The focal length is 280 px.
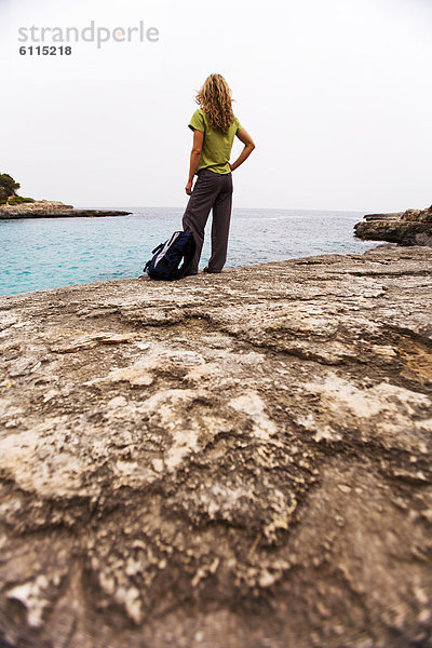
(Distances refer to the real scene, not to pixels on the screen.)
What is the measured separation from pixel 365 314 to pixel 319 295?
0.51 m

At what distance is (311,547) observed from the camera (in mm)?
543

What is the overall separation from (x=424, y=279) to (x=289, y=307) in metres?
1.59

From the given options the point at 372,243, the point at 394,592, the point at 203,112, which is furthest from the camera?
the point at 372,243

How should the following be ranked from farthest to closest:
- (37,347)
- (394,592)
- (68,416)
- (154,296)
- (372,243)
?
(372,243) > (154,296) > (37,347) > (68,416) > (394,592)

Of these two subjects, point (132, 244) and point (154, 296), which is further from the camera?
point (132, 244)

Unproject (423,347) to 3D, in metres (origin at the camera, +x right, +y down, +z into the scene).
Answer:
(0.85, 0.10, 1.16)

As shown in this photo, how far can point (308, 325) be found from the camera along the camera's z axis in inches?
55.1

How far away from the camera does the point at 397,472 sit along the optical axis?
0.66 m

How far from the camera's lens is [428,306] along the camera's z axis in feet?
5.04

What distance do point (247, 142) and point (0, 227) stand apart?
26.6 metres

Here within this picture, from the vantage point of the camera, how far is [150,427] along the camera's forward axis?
82 centimetres

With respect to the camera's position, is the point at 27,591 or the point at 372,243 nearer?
the point at 27,591

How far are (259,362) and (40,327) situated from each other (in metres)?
1.28

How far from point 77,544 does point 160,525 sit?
0.16 m

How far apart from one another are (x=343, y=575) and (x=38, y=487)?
66cm

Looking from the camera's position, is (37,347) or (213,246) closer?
(37,347)

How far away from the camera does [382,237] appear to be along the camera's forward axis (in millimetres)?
13641

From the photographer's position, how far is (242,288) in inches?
93.9

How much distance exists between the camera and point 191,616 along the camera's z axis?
47 cm

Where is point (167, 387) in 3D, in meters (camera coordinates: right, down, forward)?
(-0.17, 0.22, 1.00)

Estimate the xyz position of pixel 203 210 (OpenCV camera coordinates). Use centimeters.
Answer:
(-14, -132, 329)

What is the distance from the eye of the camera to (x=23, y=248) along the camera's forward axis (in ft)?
33.3
